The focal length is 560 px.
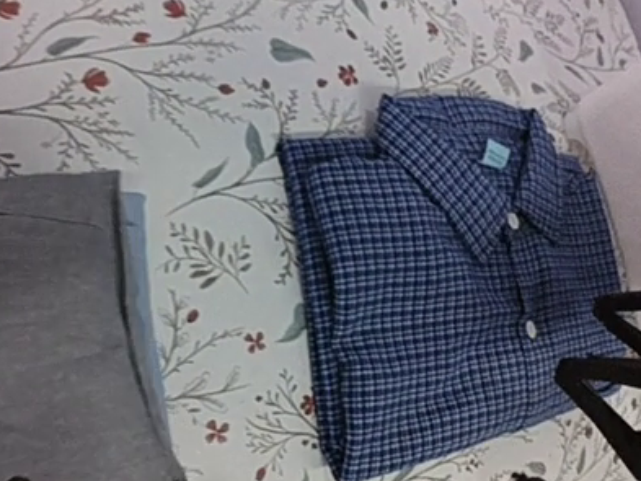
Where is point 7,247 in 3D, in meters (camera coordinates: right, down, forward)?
(-0.112, 0.003, 0.177)

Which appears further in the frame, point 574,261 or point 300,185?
point 574,261

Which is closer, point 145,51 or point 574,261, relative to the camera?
point 145,51

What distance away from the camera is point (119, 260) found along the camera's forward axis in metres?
0.21

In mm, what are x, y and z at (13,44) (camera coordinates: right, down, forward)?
(-174, -113, 272)

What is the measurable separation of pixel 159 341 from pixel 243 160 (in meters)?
0.12

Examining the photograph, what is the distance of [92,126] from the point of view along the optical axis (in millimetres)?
286

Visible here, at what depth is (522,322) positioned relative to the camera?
0.36 m

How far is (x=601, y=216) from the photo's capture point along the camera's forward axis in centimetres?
43.0

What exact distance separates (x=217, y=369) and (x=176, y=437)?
44mm

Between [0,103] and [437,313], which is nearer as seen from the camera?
[0,103]

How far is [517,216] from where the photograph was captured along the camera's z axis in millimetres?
382

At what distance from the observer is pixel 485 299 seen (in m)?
0.35

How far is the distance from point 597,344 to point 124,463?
0.36 metres

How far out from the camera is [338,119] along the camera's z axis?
14.32 inches

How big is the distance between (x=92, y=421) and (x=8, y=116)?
18.1cm

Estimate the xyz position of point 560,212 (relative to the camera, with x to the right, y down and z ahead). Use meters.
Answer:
(0.184, -0.021, 0.400)

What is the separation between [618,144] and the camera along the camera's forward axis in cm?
43.6

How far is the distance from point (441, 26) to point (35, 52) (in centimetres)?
31.7

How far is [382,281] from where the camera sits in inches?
12.41

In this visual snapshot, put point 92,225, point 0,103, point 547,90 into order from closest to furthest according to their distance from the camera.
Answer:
point 92,225, point 0,103, point 547,90

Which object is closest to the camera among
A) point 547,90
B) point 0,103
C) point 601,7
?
point 0,103

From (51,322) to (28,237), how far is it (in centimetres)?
3.2
